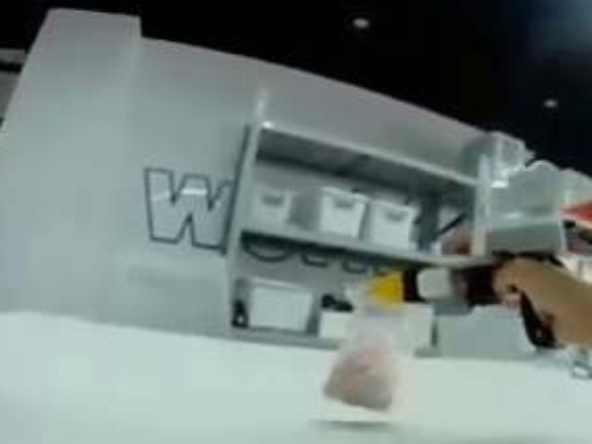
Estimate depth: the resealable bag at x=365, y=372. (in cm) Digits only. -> 39.0
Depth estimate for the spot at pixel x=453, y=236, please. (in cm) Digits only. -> 405.1
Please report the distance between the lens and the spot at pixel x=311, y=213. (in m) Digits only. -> 3.022
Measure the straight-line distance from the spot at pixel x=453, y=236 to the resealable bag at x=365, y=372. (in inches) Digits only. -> 154.9
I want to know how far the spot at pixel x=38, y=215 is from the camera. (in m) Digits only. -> 3.134
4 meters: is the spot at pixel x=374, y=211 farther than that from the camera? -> No.
